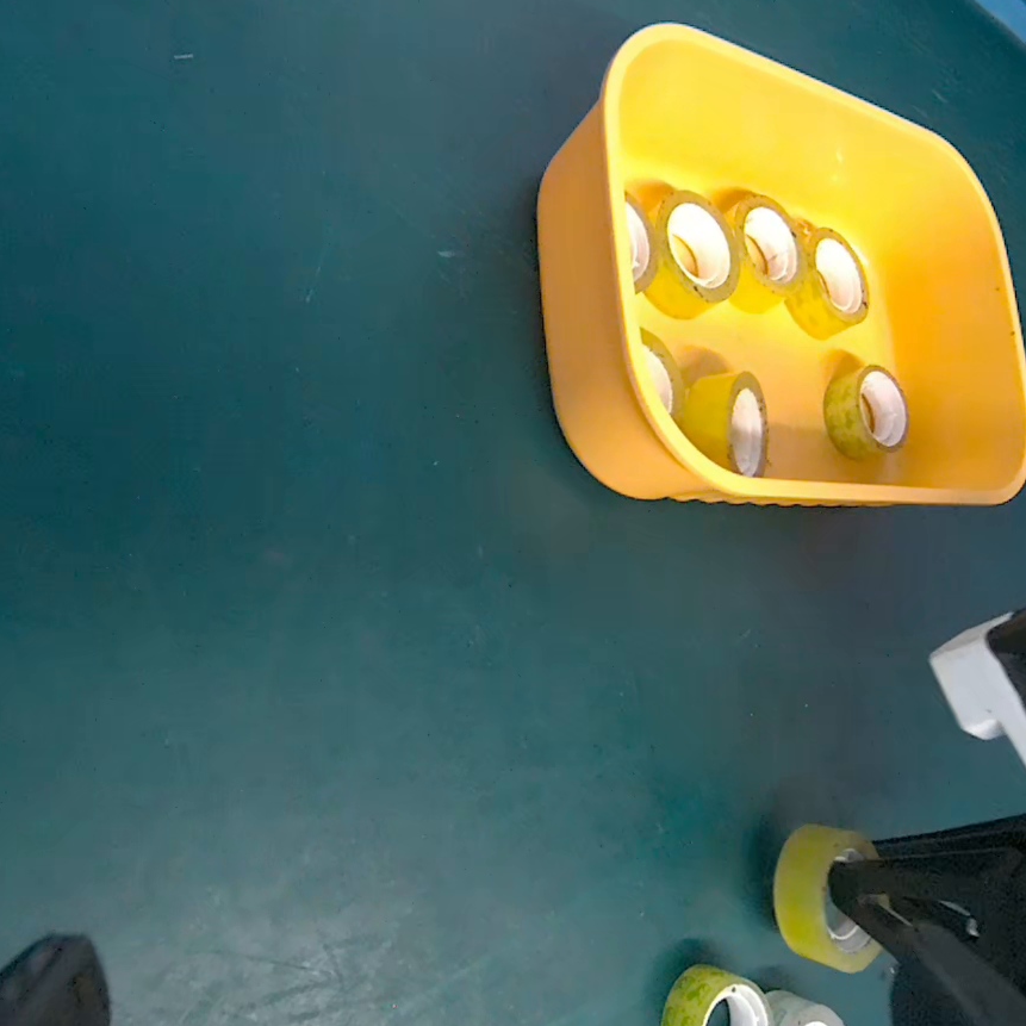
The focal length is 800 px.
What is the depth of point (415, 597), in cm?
26.7
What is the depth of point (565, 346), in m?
0.286
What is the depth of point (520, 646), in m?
0.283
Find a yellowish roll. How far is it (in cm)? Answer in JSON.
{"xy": [826, 302], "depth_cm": 37.3}
